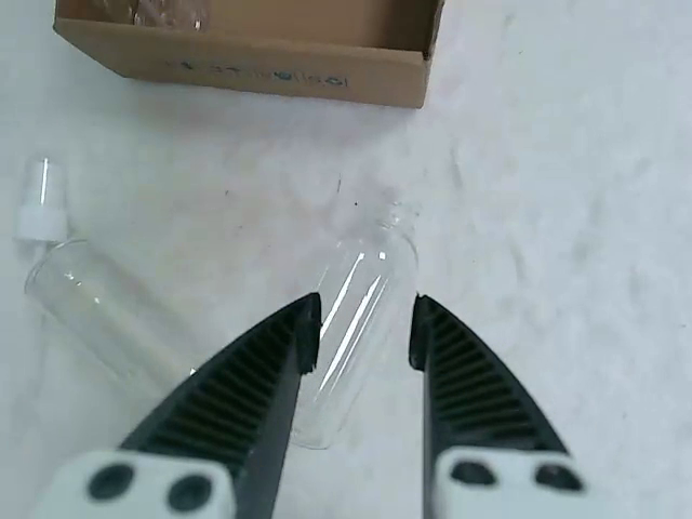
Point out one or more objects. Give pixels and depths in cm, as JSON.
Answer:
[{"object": "capped bottle", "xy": [97, 315], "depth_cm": 24.5}, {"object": "cardboard box", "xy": [260, 71], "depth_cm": 21.4}, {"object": "capless bottle", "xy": [368, 270], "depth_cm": 23.5}]

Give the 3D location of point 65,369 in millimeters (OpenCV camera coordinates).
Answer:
(-145, 55, 245)

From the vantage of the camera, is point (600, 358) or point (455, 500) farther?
point (600, 358)

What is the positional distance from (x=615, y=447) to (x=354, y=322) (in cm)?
13.0

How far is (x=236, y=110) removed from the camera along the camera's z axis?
246 mm

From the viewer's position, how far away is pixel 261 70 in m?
0.212

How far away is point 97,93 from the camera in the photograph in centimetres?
25.3

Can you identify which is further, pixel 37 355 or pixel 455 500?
pixel 37 355

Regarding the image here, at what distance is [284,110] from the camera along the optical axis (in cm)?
24.4

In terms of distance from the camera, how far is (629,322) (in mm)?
222

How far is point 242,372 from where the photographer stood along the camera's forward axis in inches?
4.14

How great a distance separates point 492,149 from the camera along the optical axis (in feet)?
0.764

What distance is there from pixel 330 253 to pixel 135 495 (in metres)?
0.174

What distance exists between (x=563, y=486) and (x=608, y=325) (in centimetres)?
17.0

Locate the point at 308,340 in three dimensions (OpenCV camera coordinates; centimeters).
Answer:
(-1.2, 2.2, 13.1)

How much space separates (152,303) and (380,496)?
0.473 feet

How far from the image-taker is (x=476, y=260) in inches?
9.06

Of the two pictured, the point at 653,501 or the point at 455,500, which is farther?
the point at 653,501
